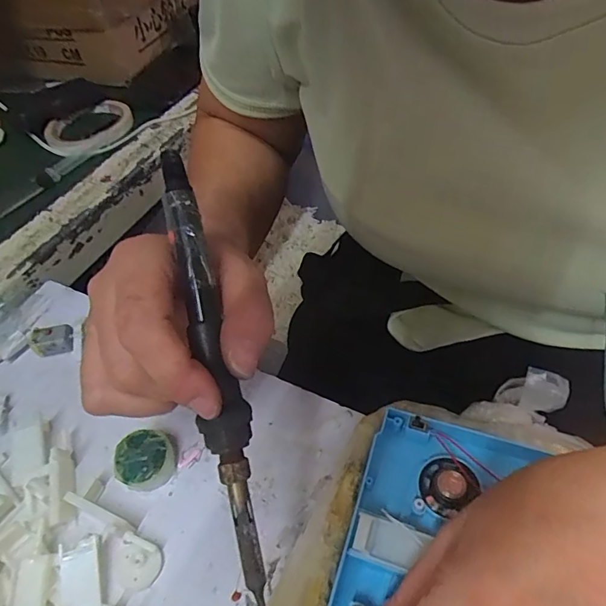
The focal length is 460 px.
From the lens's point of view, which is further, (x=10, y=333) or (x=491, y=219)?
(x=10, y=333)

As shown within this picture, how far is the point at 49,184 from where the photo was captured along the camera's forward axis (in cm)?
47.4

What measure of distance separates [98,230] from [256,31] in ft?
0.809

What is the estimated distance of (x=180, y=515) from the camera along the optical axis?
0.263m

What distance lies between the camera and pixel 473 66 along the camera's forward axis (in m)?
0.200

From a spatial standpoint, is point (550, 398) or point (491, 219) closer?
point (491, 219)

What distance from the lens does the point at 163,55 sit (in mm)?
649

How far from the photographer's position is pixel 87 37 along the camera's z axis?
0.573 metres

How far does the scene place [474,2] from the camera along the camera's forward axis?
19.2cm

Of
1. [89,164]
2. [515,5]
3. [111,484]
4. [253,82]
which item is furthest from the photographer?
[89,164]

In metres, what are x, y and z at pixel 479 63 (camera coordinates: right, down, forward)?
(0.076, -0.103, 0.199)

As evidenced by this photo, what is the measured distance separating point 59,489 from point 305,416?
14.7 cm

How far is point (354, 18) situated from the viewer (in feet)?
0.751

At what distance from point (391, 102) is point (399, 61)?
0.020 metres

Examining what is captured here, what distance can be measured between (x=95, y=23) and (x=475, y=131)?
550mm

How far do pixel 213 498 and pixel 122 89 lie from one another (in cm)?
53.3

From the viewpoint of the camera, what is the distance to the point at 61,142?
0.510 meters

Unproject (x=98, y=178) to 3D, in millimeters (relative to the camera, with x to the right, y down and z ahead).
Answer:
(-199, -121, 452)

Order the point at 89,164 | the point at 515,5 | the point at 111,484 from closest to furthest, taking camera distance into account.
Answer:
the point at 515,5 → the point at 111,484 → the point at 89,164

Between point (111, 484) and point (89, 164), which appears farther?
point (89, 164)

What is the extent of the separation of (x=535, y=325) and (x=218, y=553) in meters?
0.247

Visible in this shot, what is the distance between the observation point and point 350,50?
0.243 m

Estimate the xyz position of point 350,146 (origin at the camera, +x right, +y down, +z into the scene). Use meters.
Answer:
(0.028, -0.092, 0.272)
